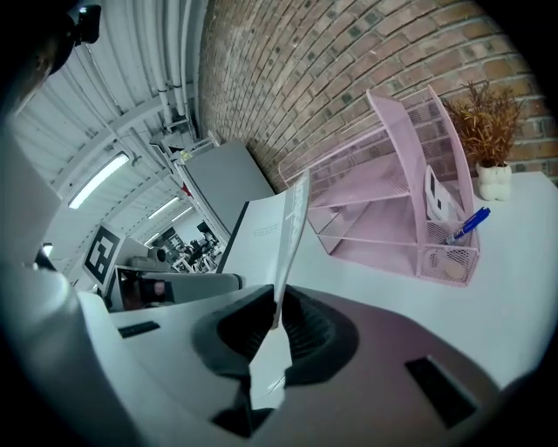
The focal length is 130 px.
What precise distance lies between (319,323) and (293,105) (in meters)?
0.786

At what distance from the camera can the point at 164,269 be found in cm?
13.7

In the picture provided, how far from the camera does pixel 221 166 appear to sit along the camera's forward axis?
35.15 inches

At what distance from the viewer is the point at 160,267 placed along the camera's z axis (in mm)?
132

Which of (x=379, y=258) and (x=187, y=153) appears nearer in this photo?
(x=379, y=258)

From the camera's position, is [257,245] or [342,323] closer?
[342,323]

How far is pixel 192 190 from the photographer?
2.658 ft

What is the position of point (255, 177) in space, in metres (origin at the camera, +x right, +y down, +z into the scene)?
(-0.170, -0.335, 1.011)

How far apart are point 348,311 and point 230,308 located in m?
0.068

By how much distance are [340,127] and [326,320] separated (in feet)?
2.090

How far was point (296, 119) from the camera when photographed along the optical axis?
1.888ft

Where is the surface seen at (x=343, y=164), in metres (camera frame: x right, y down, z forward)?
(0.309, -0.260, 0.555)

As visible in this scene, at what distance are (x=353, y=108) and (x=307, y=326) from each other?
2.056ft

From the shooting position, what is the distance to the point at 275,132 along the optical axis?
73.4cm

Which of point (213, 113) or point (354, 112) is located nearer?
point (354, 112)

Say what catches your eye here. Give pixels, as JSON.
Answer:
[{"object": "blue pen", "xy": [470, 224]}]

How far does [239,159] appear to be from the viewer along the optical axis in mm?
952

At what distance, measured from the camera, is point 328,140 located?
53.6 centimetres
